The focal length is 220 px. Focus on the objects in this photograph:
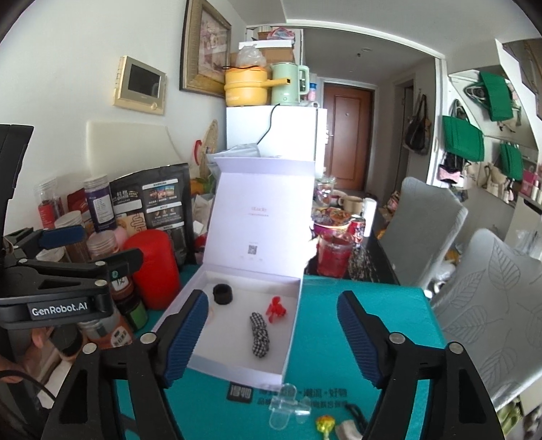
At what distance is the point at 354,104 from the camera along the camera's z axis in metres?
3.299

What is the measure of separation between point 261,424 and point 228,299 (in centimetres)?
25.9

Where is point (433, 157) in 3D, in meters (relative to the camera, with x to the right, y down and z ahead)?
(1.376, -0.553, 1.456)

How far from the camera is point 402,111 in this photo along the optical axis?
2.413 meters

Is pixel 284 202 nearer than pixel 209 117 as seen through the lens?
Yes

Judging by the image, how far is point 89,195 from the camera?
323 millimetres

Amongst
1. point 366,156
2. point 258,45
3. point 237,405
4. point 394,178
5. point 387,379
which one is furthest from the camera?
point 366,156

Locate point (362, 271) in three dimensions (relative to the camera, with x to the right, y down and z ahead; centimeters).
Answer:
(24.9, 13.6, 55.1)

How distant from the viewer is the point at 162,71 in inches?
22.71

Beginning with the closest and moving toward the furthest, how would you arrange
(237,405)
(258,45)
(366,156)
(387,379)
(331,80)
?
(387,379), (237,405), (258,45), (331,80), (366,156)

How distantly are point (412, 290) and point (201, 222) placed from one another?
1.792 feet

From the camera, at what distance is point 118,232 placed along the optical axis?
1.253 feet

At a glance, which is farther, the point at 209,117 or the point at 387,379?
the point at 209,117

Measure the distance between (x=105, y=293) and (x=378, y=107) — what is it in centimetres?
399.9

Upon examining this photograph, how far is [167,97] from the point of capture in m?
0.647

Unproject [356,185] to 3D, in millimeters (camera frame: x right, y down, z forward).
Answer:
(1561, -650, 3844)

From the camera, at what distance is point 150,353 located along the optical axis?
0.069 meters

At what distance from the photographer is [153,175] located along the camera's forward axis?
44.2 centimetres

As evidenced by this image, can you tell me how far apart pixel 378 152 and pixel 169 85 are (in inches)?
133.54

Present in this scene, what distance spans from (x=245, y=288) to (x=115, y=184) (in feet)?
1.241

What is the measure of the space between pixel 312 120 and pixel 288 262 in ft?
2.673

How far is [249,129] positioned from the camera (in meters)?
1.039

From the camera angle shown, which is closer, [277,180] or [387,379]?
[387,379]
